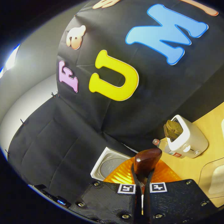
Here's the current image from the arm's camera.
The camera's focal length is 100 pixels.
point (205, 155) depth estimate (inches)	10.4
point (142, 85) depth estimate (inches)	20.4
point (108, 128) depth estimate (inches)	35.0
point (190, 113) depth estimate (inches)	17.6
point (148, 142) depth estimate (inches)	30.1
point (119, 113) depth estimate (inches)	28.4
